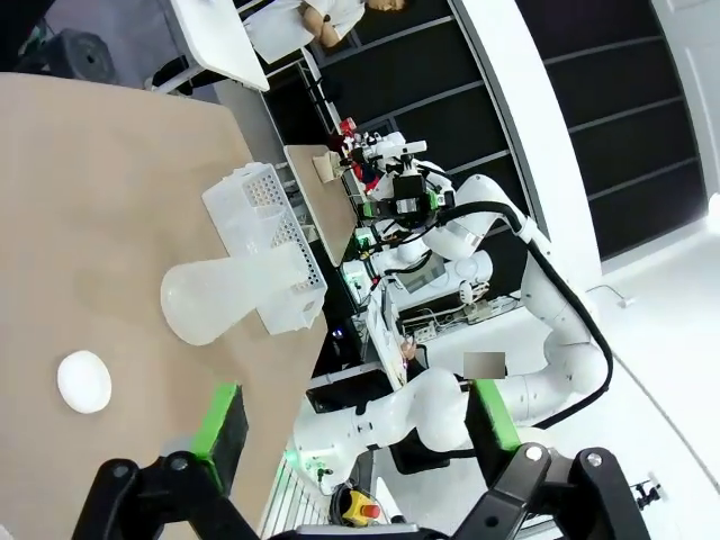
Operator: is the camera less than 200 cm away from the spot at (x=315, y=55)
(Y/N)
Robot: N.
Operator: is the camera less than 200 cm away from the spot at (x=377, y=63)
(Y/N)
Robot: N.
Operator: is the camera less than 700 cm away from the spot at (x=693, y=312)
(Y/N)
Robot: Y.
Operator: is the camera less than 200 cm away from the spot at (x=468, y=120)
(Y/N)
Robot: N.
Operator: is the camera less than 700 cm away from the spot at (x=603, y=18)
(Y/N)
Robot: Y.
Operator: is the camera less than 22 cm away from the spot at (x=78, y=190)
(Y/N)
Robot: N.
